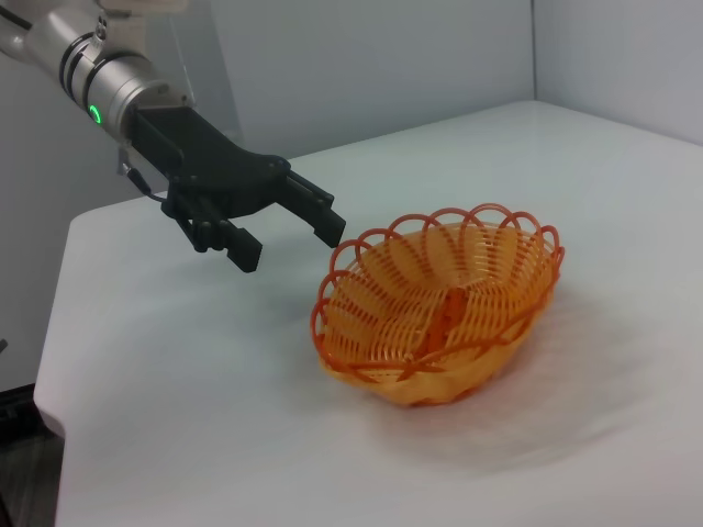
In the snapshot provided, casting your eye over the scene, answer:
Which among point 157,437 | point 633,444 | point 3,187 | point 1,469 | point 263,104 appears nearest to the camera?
point 633,444

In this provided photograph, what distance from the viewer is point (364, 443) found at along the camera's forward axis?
13.78 inches

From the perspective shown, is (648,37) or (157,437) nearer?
(157,437)

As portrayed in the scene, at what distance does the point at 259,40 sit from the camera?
2.689ft

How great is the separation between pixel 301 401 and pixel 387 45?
23.38 inches

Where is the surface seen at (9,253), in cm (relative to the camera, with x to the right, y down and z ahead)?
(-67.7, -2.3, 130.1)

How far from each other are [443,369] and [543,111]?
645mm

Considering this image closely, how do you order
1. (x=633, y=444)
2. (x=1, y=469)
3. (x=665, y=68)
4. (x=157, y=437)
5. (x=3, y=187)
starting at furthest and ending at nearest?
(x=1, y=469) → (x=3, y=187) → (x=665, y=68) → (x=157, y=437) → (x=633, y=444)

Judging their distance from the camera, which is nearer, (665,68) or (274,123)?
(665,68)

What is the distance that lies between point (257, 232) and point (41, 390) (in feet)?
0.85

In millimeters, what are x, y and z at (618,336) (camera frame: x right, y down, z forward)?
(154, 42, 396)

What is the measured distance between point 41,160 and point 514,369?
43.44 inches

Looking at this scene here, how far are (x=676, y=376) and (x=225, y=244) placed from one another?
0.860ft

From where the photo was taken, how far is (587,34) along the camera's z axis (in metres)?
0.79

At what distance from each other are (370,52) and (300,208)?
481 millimetres

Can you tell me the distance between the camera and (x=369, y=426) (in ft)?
1.19

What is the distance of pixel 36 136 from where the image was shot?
120.3cm

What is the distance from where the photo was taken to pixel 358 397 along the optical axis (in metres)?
0.39

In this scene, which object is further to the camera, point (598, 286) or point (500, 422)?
point (598, 286)

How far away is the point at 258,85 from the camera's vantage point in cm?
84.3

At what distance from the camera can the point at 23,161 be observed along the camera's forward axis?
1.22 m

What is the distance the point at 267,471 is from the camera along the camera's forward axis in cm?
34.3

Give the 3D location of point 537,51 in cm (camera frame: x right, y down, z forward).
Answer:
(24.0, -28.7, 89.8)
